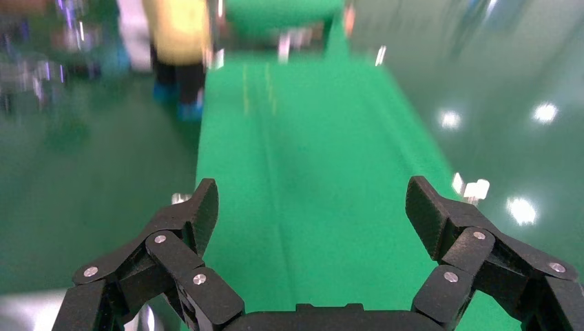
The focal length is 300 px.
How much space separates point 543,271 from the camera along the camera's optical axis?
0.278 ft

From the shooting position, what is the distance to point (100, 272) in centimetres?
8.5

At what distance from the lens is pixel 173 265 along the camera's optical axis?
87 mm

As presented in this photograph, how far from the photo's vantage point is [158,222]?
0.11 m

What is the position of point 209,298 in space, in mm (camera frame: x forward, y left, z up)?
(75, 21, -32)

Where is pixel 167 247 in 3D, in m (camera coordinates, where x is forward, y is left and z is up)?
(0.095, 0.040, -0.025)

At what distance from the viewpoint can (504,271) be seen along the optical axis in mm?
92

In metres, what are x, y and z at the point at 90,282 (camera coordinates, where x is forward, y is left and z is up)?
(0.081, 0.056, -0.031)

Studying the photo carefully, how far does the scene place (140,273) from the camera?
9.1 centimetres

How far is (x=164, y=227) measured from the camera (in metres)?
0.11

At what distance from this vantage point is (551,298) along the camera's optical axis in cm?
7.8

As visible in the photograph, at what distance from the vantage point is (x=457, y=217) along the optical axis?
112mm
